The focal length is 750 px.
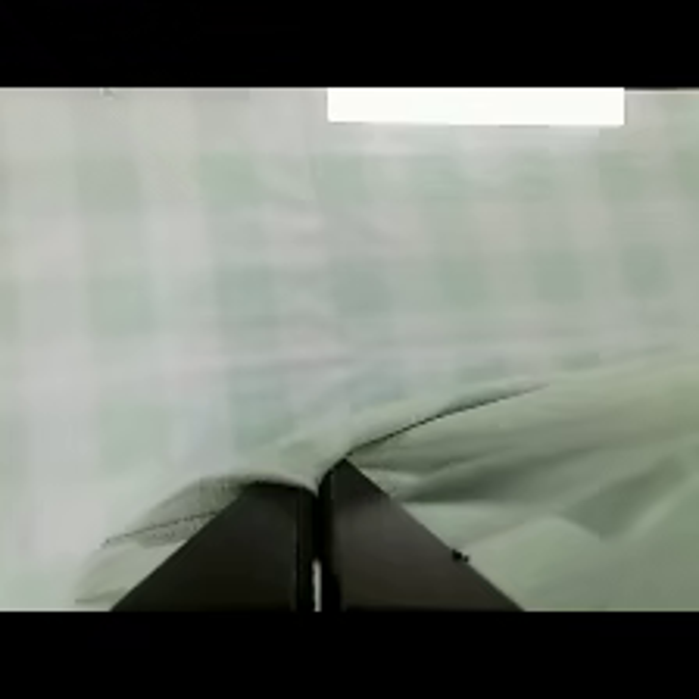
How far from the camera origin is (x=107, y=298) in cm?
45.4

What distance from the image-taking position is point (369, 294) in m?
0.50

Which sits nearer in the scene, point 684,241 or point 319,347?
point 319,347

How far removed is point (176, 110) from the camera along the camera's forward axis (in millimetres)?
499

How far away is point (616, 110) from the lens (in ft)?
1.98

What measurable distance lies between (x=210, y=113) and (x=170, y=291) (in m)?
0.13

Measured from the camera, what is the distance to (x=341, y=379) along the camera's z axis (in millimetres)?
482

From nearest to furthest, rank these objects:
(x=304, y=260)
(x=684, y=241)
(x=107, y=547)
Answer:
(x=107, y=547), (x=304, y=260), (x=684, y=241)

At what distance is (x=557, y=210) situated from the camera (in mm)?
564

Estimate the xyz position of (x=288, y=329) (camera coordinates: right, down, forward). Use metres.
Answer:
(-0.024, -0.021, 0.481)

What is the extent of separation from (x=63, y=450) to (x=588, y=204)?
1.366 feet

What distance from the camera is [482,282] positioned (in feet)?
1.74

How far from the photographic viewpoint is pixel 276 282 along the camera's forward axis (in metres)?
0.49

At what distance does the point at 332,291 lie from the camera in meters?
0.50

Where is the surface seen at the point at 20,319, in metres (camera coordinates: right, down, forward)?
(-0.178, -0.024, 0.437)

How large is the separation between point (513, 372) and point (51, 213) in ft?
1.04

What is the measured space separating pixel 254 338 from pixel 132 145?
0.15 m

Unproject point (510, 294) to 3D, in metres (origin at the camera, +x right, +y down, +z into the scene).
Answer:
(0.131, -0.047, 0.533)

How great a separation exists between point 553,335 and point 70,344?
326 mm

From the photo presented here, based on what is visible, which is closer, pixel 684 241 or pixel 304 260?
pixel 304 260

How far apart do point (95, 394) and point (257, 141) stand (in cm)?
20.4

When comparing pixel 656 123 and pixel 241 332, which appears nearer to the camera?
pixel 241 332

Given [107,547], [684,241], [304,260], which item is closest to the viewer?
[107,547]
